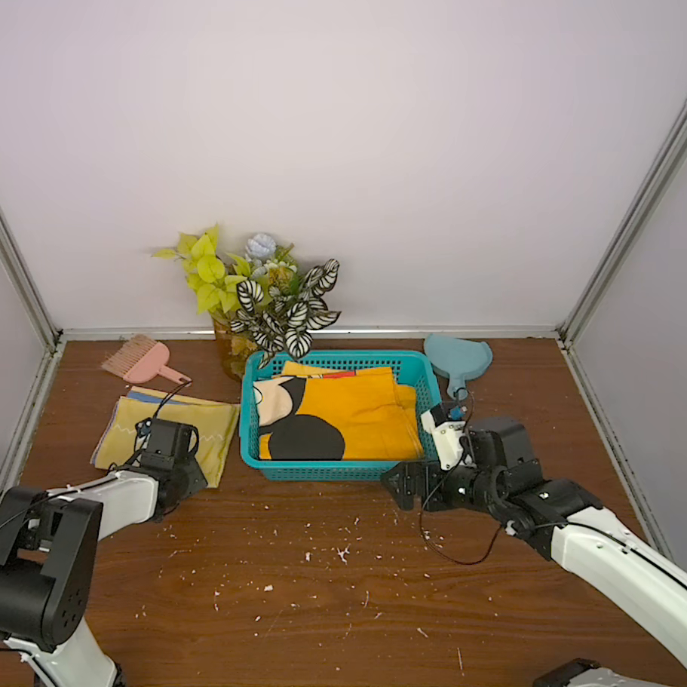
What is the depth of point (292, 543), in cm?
92.2
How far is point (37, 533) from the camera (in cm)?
53.5
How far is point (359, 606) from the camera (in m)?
0.855
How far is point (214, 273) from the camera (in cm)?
95.9
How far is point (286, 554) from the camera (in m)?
0.911
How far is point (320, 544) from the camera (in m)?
0.921
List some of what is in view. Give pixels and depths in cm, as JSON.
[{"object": "artificial potted plant", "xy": [268, 299], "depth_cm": 93.2}]
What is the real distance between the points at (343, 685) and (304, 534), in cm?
23.6
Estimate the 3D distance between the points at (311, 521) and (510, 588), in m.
0.333
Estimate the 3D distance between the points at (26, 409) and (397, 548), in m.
0.817
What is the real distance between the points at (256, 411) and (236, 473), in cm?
12.0
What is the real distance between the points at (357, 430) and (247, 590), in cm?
33.6
